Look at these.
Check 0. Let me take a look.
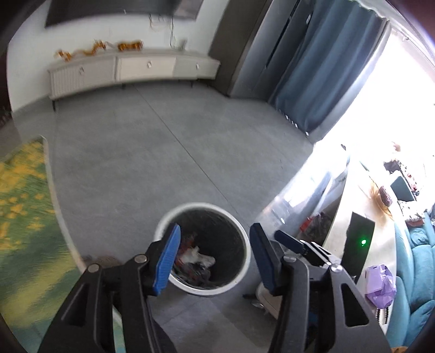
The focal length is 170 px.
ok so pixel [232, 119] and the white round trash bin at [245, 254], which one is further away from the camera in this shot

pixel [232, 119]

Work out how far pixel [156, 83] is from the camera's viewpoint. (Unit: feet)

5.0

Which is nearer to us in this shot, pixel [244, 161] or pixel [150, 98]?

pixel [244, 161]

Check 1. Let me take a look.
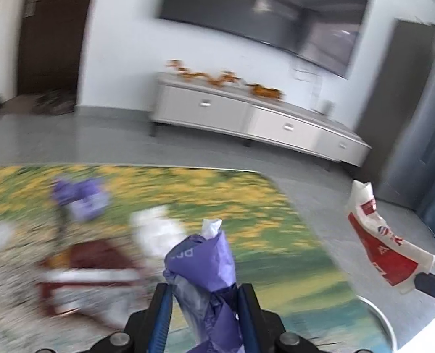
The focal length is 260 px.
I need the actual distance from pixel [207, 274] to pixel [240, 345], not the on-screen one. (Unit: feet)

0.1

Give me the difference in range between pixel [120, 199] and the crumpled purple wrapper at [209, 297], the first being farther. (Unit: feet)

0.9

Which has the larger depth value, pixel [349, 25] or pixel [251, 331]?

pixel [349, 25]

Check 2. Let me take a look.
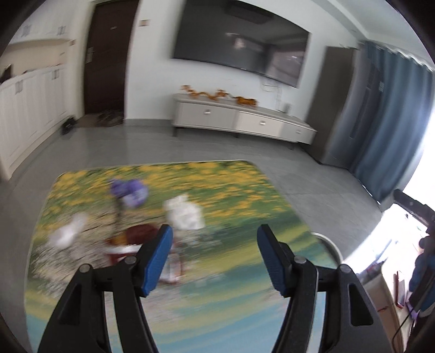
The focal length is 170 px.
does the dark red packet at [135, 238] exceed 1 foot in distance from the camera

no

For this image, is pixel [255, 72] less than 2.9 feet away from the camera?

no

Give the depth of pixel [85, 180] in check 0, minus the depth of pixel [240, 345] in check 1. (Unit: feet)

1.8

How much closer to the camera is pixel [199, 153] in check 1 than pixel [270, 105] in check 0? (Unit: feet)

1.9

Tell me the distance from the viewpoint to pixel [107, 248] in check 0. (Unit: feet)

1.7

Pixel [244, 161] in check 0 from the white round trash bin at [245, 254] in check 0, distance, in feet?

2.6

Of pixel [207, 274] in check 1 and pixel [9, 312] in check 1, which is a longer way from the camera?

pixel [9, 312] in check 1

